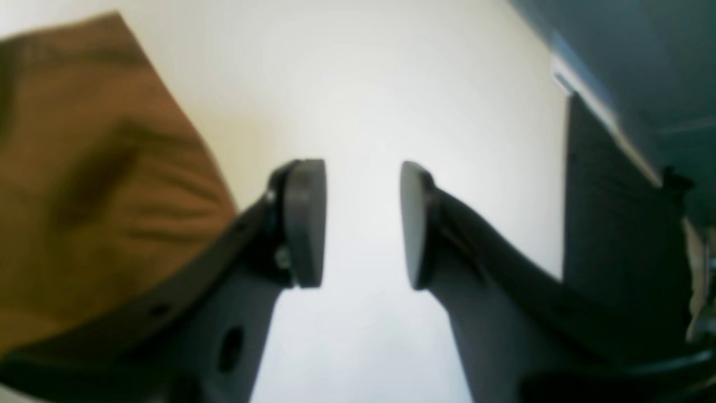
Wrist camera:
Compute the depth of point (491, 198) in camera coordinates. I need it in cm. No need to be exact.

About 36 cm.

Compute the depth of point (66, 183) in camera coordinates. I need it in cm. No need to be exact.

About 17 cm.

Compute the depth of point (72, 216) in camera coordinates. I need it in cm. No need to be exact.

About 17 cm.

